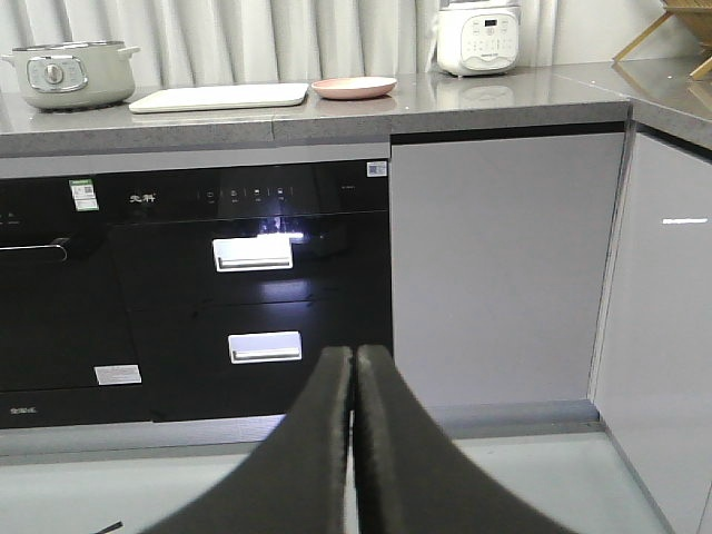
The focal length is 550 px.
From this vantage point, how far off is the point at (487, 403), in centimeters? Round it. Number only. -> 138
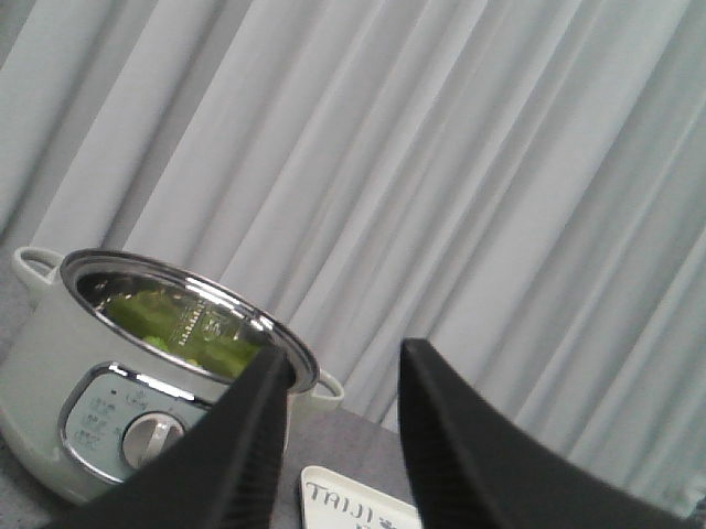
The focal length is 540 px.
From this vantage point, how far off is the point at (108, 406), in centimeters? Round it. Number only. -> 36
